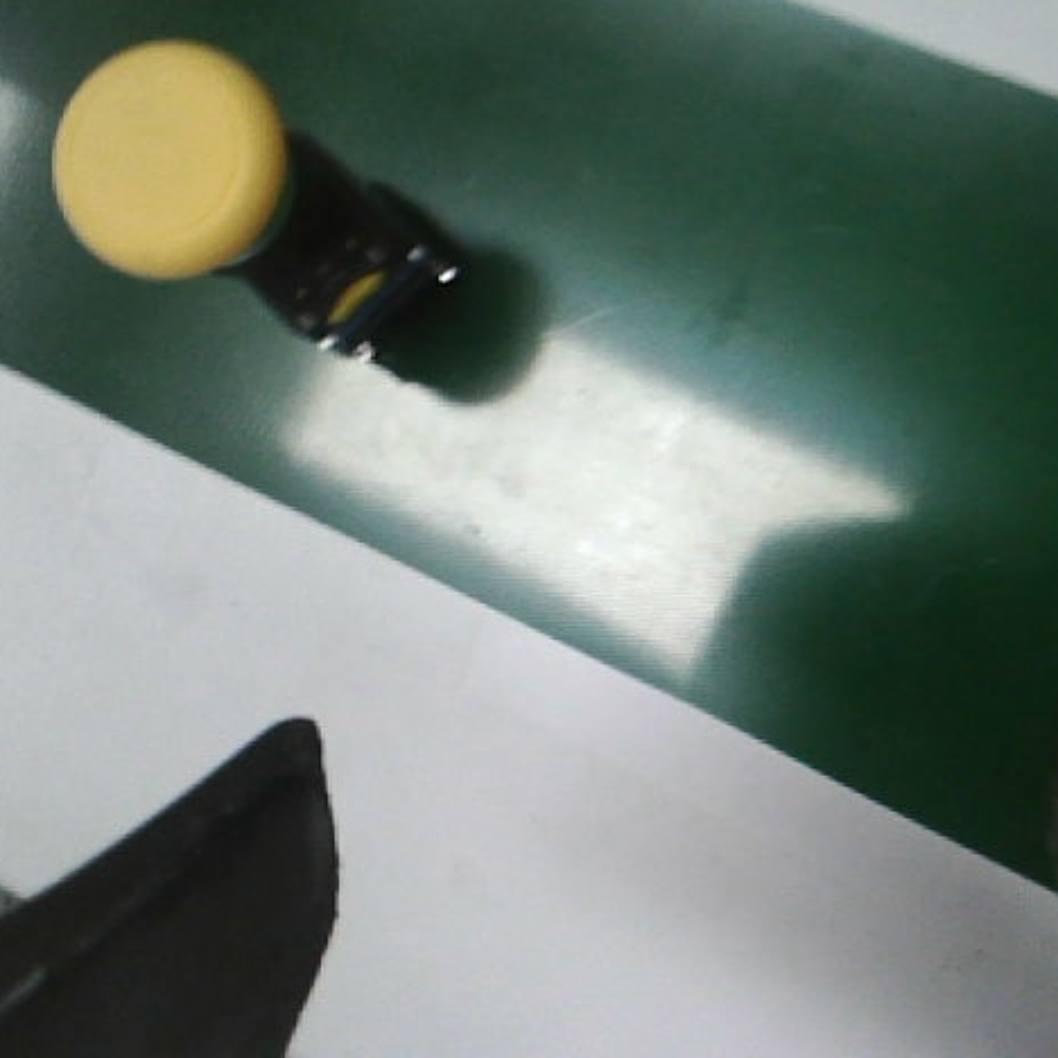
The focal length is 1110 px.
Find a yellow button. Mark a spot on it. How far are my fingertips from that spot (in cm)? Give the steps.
Where the fingertips would meet: at (711, 795), depth ~ 11.7 cm
Yellow button: at (170, 159), depth ~ 16.7 cm
Forward = object depth - fingertip depth = 16.7 - 11.7 = 5.0 cm
Right of the fingertips ~ -7.9 cm
Down from the fingertips ~ -8.1 cm
Distance = sqrt(forward**2 + right**2 + down**2) = sqrt(5.0**2 + (-7.9)**2 + (-8.1)**2) = 12.4 cm
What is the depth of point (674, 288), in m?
0.234
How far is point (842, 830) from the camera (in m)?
0.291
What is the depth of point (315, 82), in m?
0.247
